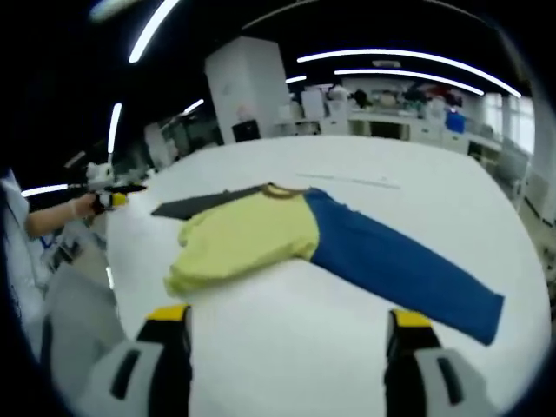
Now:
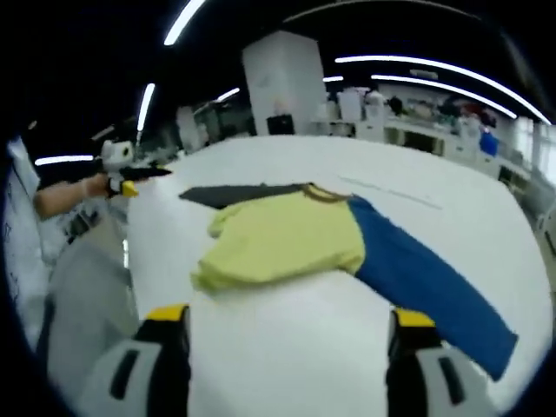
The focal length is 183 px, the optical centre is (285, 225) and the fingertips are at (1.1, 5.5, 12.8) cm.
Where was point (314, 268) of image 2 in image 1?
[271, 260]
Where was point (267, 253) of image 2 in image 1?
[227, 252]
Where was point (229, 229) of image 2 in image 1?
[195, 236]
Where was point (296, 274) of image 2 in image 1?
[254, 267]
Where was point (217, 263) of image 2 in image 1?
[184, 267]
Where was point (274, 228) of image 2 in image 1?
[234, 229]
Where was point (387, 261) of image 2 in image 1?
[342, 244]
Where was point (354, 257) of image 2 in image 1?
[307, 244]
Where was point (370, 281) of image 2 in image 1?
[325, 264]
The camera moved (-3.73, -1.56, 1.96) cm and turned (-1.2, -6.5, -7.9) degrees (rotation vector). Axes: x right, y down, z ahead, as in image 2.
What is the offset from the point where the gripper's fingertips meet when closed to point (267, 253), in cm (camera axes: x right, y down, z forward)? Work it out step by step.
In image 1: (227, 252)
Lens distortion: too large to triangulate
Depth by eye ≈ 26.1 cm
Right of the camera = (x − centre x) × depth ÷ focal length = (267 − 285) × 26.1 ÷ 183 = -2.6 cm
Down from the camera = (y − centre y) × depth ÷ focal length = (253 − 225) × 26.1 ÷ 183 = 4.0 cm
Offset = (right, down, depth) − fingertips = (-2.6, 4.0, 26.1) − (1.1, 5.5, 12.8) = (-3.7, -1.5, 13.3) cm
Is that point where the fingertips would close? no
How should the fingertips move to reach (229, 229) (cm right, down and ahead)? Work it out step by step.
In image 1: (195, 236)
Lens distortion: too large to triangulate
Depth by eye ≈ 33.7 cm
Right of the camera ≈ -10.7 cm
Down from the camera ≈ 0.8 cm
Offset = (right, down, depth) − fingertips = (-10.7, 0.8, 33.7) − (1.1, 5.5, 12.8) = (-11.8, -4.7, 20.9) cm
Is that point where the fingertips would close? no
